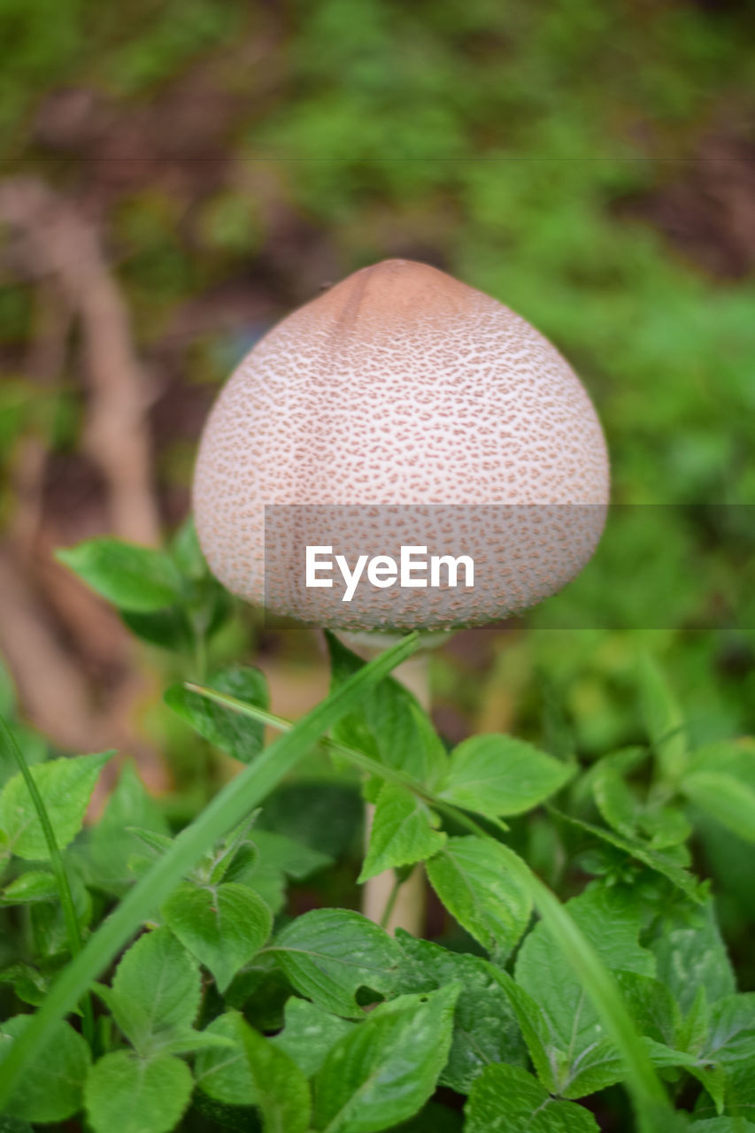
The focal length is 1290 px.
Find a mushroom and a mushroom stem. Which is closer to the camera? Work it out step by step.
Mushroom: pixel (403, 459), depth ≈ 23.1 cm
Mushroom stem: pixel (414, 884), depth ≈ 28.0 cm
Depths: 23.1 < 28.0
Answer: mushroom
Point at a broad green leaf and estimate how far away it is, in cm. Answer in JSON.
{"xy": [569, 996], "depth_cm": 21.7}
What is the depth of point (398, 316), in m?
0.25
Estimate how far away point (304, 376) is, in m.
0.24
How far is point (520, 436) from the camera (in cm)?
23.7
